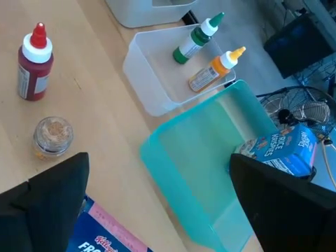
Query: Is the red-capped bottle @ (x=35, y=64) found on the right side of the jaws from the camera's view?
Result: no
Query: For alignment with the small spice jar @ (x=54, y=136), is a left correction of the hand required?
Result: yes
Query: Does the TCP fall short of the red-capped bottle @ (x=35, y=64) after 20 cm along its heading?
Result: no
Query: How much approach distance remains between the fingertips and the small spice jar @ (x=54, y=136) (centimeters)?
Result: 12.1 cm
